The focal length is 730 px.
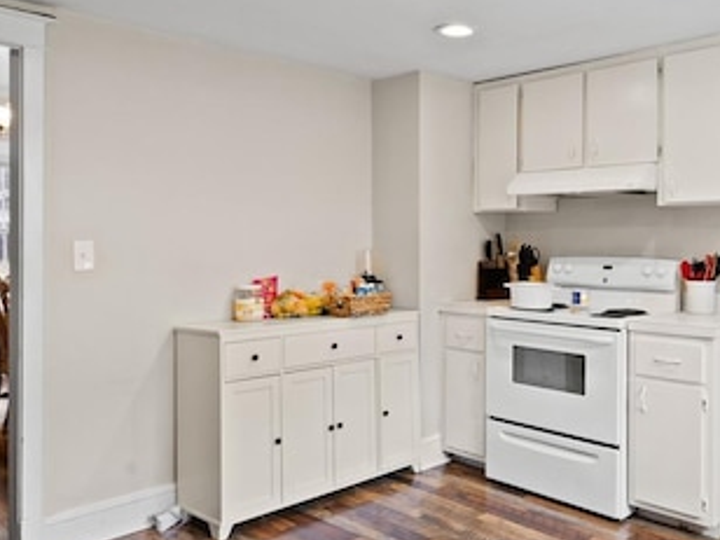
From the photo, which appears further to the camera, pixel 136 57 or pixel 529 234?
pixel 529 234

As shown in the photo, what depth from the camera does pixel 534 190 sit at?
3820 millimetres

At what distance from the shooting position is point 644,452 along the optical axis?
3172 mm

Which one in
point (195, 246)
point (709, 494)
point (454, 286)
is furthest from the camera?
point (454, 286)

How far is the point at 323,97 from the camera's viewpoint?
13.2 feet

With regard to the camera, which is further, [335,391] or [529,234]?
[529,234]

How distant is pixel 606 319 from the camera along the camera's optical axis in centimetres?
332

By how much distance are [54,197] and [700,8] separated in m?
2.73

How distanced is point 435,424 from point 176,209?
1.85 m

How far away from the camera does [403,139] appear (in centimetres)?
408

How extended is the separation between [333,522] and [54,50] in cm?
234

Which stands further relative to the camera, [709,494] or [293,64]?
[293,64]

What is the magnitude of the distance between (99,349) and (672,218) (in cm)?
285

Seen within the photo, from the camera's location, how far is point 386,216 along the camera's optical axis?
4.20m

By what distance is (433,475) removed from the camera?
3957 millimetres

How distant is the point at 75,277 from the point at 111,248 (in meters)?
0.19

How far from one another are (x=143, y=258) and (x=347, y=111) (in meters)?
1.46

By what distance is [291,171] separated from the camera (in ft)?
12.8

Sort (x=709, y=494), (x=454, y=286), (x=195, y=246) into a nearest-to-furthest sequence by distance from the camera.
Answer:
(x=709, y=494) < (x=195, y=246) < (x=454, y=286)

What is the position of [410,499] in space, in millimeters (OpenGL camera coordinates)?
(260, -1122, -3609)

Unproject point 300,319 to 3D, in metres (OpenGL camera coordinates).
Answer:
(-0.28, -0.24, -3.67)

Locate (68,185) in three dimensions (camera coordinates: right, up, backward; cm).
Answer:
(-119, 35, -313)

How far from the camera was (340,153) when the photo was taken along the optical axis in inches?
162
